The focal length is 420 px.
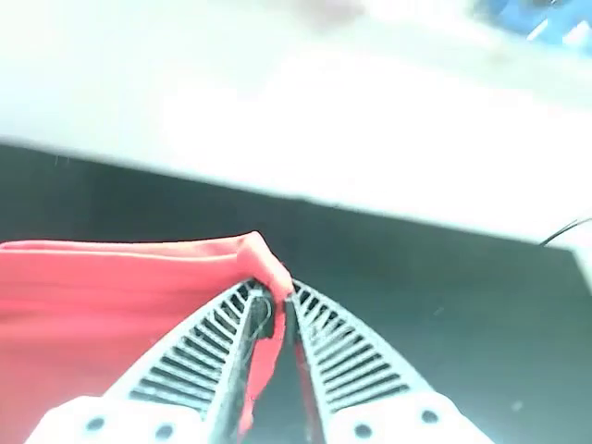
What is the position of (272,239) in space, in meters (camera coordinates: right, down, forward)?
(-0.022, 0.028, 0.496)

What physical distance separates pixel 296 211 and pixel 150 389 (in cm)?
44.9

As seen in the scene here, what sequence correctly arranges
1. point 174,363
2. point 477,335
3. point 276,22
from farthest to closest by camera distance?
point 477,335
point 276,22
point 174,363

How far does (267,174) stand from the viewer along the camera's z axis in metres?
0.543

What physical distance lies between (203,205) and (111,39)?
19.8cm

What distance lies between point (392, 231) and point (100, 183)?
0.361 meters

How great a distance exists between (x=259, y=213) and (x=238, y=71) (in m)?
0.169

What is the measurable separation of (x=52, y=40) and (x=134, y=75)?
0.078 meters

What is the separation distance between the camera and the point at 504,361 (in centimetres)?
46.2

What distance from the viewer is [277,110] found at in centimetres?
45.8

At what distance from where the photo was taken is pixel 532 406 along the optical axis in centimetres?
43.6

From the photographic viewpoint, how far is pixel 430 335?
1.516 ft

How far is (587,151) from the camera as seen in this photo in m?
0.473

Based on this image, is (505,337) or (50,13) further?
(505,337)

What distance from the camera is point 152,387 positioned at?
0.087 m

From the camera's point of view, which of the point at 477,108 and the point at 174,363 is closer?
the point at 174,363

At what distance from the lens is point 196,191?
51.3cm

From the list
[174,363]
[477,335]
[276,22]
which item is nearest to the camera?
[174,363]

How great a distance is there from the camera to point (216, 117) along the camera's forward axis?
472 mm

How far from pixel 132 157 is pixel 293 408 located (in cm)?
35.1

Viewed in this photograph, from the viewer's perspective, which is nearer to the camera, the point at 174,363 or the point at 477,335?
the point at 174,363

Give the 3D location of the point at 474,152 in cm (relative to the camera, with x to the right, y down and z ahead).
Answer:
(21.2, -7.4, 48.9)

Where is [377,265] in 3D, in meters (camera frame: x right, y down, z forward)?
(0.104, 0.059, 0.506)
